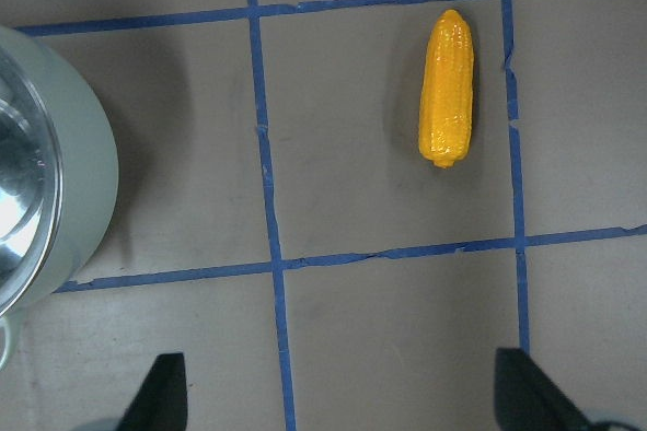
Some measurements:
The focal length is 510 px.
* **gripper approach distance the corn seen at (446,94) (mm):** 288
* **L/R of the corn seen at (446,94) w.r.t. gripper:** right
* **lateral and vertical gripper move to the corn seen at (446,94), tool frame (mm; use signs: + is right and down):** (114, -105)
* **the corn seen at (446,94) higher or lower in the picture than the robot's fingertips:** higher
